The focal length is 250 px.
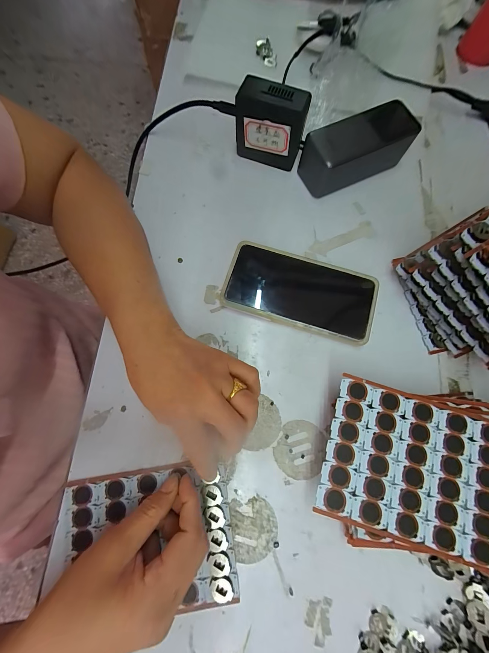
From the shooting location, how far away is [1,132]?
0.190 metres

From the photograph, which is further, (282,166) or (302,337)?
(282,166)

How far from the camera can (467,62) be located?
1.281 feet

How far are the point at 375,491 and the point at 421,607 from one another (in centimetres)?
12.1

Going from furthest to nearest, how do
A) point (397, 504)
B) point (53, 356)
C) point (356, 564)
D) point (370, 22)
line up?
point (370, 22) > point (53, 356) > point (356, 564) > point (397, 504)

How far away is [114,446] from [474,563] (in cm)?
32.3

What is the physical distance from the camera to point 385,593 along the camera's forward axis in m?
0.219

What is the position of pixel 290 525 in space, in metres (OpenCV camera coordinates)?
(0.044, 0.188, 0.232)

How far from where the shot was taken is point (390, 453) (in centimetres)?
21.2

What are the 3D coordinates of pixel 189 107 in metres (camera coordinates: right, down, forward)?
(-0.068, -0.270, 0.303)

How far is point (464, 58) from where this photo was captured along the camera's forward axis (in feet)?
1.287

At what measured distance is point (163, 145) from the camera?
33.4cm

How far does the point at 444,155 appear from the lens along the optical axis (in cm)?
34.4

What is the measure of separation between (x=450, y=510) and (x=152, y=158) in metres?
0.496

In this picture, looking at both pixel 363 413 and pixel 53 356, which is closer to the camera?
pixel 363 413

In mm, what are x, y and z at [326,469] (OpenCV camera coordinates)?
(70, 121, 208)

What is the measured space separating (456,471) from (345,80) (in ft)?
1.536

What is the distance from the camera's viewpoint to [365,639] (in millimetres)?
211

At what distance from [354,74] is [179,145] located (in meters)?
0.249

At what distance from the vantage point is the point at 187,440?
200 mm

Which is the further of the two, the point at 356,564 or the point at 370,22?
the point at 370,22

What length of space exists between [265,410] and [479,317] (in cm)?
21.4

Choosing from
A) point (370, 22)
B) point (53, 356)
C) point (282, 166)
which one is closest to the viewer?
point (53, 356)
